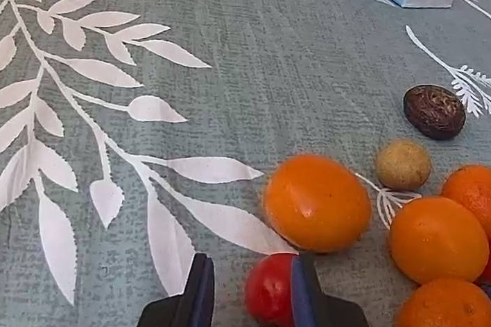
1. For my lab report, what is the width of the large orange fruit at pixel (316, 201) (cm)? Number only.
4.0
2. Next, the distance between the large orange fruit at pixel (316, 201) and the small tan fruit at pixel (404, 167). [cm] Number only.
6.3
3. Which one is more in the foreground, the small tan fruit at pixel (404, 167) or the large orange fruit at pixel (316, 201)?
large orange fruit
